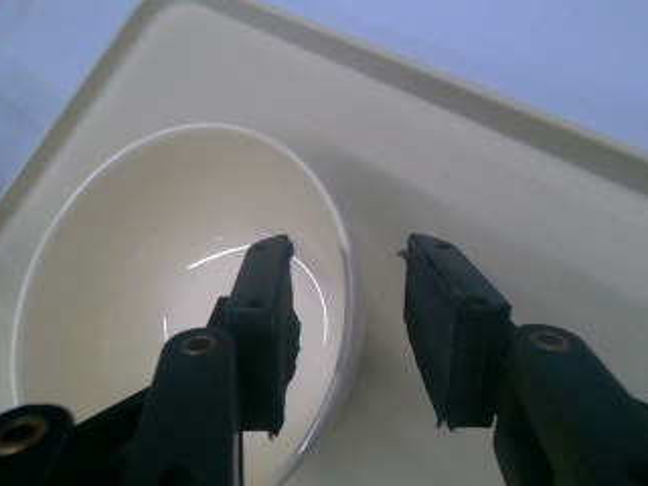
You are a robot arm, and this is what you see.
Estimate the camera's range to the point at (x=644, y=308). Tell me briefly.
Depth: 142 millimetres.

Estimate the camera's range to the point at (x=118, y=412). Tell me briefly.
Depth: 60 millimetres.

Estimate the camera's range to the point at (x=181, y=189). Tell me briefly.
Depth: 165 millimetres.

Estimate the camera's range to the point at (x=493, y=325). Tell me briefly.
Depth: 72 millimetres.

